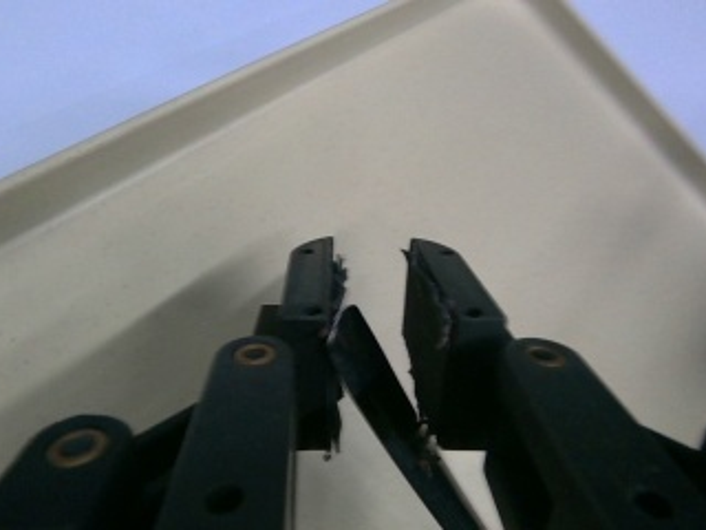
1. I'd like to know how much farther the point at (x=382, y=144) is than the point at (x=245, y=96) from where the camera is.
Around 2.4 centimeters
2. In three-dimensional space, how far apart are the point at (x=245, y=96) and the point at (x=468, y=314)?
Around 9.7 centimeters
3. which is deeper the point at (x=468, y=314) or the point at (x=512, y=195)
The point at (x=512, y=195)
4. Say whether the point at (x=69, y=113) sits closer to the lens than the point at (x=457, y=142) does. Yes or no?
Yes
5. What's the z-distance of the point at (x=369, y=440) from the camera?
Around 12.3 centimeters
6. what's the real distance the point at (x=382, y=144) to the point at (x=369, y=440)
Around 9.4 centimeters
